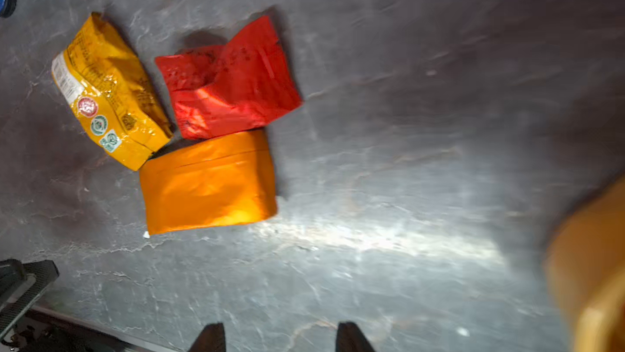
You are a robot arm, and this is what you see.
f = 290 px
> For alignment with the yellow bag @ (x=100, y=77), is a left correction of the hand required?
Yep.
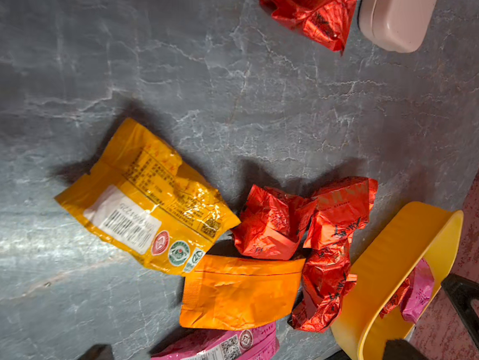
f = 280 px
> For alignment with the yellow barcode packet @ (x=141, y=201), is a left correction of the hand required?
Yep.
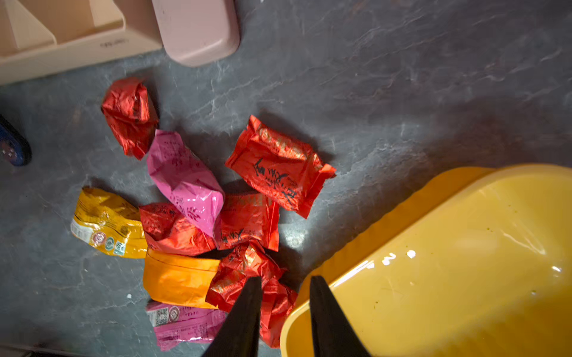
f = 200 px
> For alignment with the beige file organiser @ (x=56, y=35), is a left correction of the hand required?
Yep.
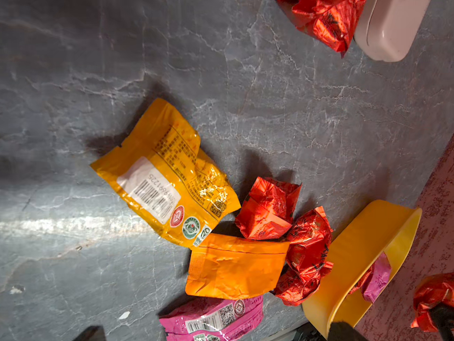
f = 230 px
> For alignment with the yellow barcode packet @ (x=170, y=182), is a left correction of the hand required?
Yep.
